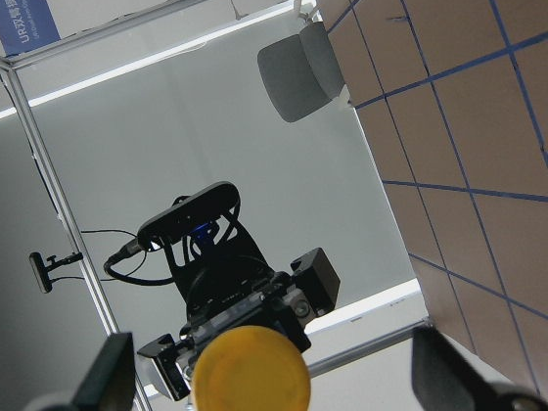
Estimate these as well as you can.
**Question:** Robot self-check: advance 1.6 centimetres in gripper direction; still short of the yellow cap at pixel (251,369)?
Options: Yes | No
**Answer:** Yes

